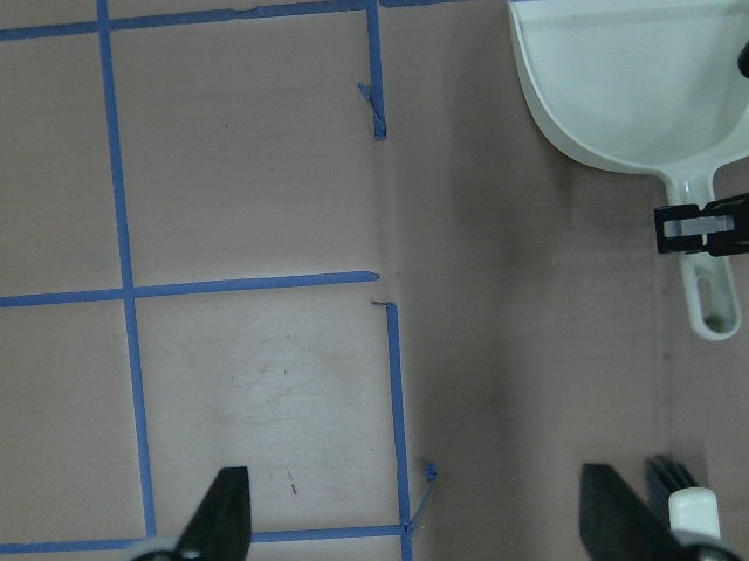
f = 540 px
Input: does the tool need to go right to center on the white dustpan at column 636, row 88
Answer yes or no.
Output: yes
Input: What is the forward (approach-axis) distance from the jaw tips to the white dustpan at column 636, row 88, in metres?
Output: ~0.343 m
